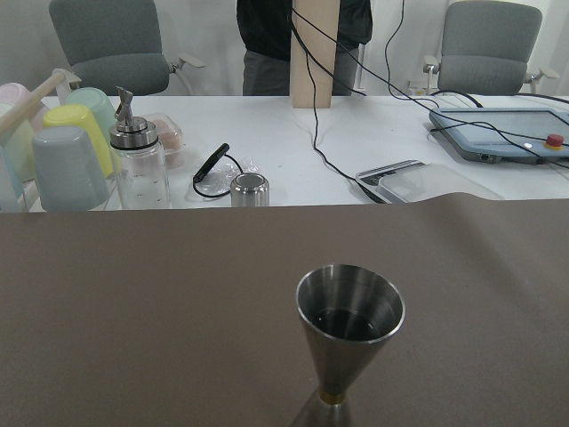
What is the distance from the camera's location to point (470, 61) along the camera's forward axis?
6.826 feet

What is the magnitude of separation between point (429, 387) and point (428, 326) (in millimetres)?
56

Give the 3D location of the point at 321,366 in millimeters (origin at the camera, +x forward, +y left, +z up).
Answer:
(191, -17, -69)

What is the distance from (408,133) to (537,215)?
485 millimetres

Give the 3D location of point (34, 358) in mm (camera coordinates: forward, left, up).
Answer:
(285, 174, -99)

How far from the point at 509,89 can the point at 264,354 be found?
7.323ft

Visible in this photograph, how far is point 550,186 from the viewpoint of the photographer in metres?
0.736

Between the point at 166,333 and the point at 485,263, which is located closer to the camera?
the point at 166,333

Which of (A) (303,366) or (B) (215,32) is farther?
(B) (215,32)

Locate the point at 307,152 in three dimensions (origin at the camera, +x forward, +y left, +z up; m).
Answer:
(0.816, -0.044, 0.125)

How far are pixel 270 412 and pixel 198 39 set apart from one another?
215.0 centimetres

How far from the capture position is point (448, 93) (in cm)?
111.0

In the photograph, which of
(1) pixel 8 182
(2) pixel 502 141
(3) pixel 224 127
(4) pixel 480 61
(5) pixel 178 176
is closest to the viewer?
(1) pixel 8 182

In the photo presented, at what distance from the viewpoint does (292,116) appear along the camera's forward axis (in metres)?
0.970

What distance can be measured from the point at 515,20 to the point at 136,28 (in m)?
1.762

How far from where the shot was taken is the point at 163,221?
1.394 feet

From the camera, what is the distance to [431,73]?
2.102 metres

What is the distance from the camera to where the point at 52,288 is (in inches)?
13.42

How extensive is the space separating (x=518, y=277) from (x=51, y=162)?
48.0 cm

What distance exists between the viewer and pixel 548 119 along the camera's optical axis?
91.8 cm

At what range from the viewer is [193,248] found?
390 mm

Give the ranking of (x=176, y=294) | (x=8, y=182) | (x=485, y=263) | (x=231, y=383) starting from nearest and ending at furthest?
(x=231, y=383) < (x=176, y=294) < (x=485, y=263) < (x=8, y=182)

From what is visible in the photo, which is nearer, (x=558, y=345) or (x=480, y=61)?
(x=558, y=345)
